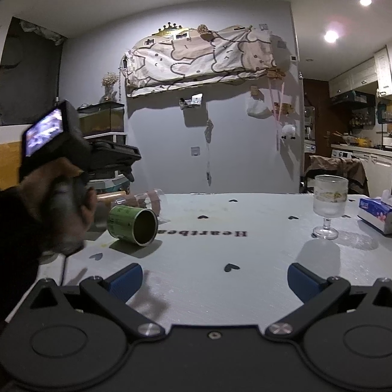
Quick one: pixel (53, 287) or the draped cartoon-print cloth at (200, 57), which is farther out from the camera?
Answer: The draped cartoon-print cloth at (200, 57)
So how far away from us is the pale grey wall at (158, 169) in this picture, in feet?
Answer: Around 4.8 ft
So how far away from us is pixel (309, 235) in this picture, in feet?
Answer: Around 1.4 ft
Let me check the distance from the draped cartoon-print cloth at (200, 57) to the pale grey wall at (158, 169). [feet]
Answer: Around 2.5 ft
